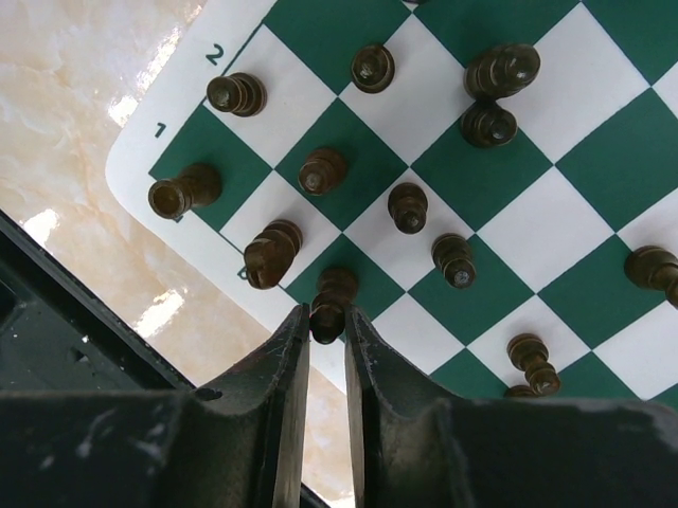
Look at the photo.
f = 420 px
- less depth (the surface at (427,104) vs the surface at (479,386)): The surface at (427,104).
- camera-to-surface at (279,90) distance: 6.0 inches.
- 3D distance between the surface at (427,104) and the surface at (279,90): 2.2 inches.
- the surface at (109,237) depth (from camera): 7.2 inches.
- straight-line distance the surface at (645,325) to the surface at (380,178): 4.9 inches.
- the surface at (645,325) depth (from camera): 6.6 inches.
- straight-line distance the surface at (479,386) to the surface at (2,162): 9.1 inches.
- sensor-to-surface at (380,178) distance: 6.3 inches.
